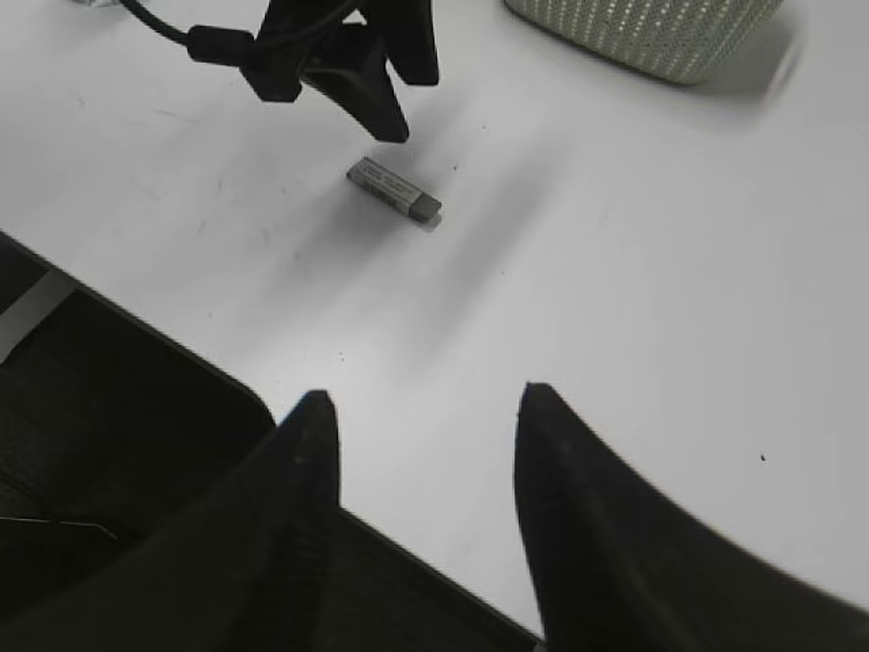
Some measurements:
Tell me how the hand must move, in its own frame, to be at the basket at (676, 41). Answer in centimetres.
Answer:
right by 16.7 centimeters, then up by 4.6 centimeters, then forward by 36.3 centimeters
